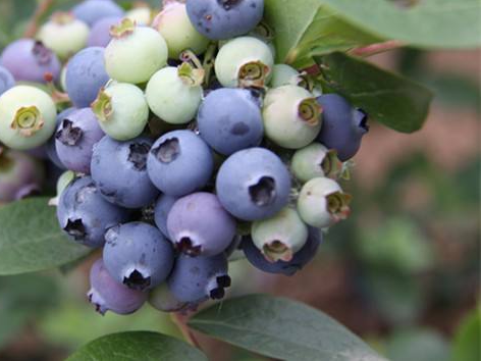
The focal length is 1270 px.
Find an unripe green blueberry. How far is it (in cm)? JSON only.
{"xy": [23, 117], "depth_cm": 24.1}
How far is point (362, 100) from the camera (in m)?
0.222
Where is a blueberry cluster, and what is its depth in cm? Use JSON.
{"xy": [156, 138], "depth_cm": 22.7}
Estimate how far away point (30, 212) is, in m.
0.261
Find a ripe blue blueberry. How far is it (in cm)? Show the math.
Location: (281, 264)
Endpoints: (249, 261), (318, 248)
Span in pixels = sqrt((318 - 249)^2 + (261 - 248)^2) = 70 px
Physical span: about 1.3 cm
Depth = focal length * physical span / span in pixels = 1270 * 1.3 / 70 = 23.6 cm
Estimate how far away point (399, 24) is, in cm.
19.0
